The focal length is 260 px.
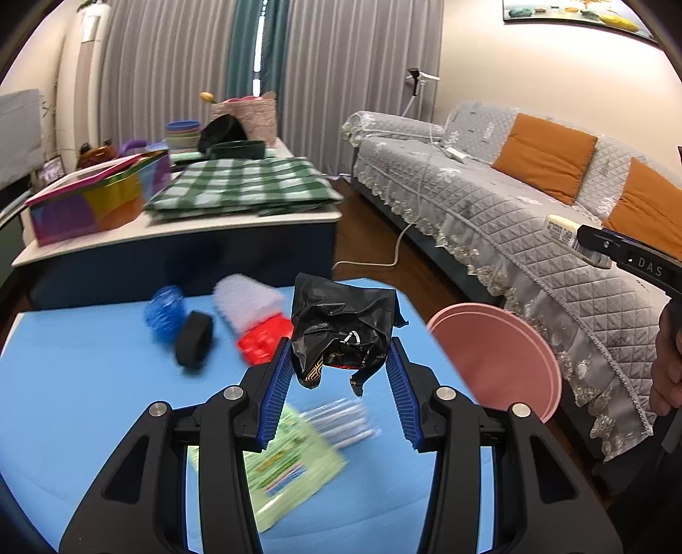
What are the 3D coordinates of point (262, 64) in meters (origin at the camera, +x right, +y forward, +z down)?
(-0.597, 1.434, -1.622)

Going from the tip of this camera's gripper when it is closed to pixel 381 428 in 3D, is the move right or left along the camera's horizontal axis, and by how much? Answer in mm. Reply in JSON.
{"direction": "right", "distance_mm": 36}

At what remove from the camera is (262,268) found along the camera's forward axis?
33.1 cm

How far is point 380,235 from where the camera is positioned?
1237mm

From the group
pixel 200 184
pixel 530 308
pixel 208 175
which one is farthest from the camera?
pixel 530 308

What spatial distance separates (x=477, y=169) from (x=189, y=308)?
116.2cm

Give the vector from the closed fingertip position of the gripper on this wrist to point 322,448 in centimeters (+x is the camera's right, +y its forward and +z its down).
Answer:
(-1.5, 5.0, 10.4)

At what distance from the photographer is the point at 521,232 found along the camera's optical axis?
0.558 metres

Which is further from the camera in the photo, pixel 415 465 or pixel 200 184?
pixel 200 184

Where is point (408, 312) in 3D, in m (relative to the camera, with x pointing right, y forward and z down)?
(0.091, 0.343, 0.046)

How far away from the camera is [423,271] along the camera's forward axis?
1.010 metres

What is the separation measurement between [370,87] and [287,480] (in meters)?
2.390

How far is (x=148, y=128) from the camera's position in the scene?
1.379 m

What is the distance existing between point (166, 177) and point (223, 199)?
0.247 meters

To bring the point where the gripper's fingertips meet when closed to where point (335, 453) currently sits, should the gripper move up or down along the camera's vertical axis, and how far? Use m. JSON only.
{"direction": "down", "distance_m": 0.110}

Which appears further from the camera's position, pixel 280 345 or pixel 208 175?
pixel 208 175

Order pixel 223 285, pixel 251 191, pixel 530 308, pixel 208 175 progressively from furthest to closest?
1. pixel 530 308
2. pixel 208 175
3. pixel 251 191
4. pixel 223 285

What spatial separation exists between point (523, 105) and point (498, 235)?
3.978 feet

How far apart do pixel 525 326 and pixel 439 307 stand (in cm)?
45.4

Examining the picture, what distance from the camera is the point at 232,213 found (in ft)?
1.011

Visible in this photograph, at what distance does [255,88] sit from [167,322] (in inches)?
81.11

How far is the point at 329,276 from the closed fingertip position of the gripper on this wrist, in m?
0.248

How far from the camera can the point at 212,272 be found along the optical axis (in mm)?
311

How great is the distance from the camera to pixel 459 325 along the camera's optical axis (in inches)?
16.77

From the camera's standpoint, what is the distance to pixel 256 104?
0.647 meters

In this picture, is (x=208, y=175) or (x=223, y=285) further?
(x=208, y=175)

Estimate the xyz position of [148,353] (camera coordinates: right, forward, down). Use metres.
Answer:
(-0.222, 0.232, 0.087)
